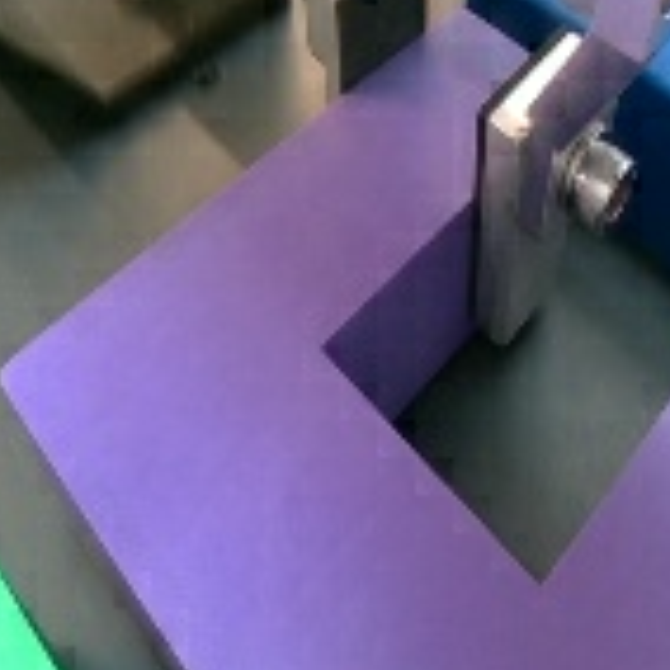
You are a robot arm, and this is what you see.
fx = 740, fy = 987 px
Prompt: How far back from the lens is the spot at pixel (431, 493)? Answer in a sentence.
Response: The camera is separated from the spot at pixel (431, 493) by 10.6 centimeters.

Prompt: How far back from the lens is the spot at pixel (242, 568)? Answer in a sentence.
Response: The camera is separated from the spot at pixel (242, 568) by 10.3 centimeters.

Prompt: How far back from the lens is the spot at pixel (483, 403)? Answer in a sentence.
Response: The camera is separated from the spot at pixel (483, 403) by 13.8 centimeters.

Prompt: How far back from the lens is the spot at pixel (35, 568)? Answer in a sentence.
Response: The camera is separated from the spot at pixel (35, 568) by 12.7 centimeters.

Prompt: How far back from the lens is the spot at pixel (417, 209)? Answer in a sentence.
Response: The camera is separated from the spot at pixel (417, 209) by 13.5 centimeters.

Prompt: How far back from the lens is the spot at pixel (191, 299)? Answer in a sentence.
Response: The camera is separated from the spot at pixel (191, 299) by 12.8 centimeters.

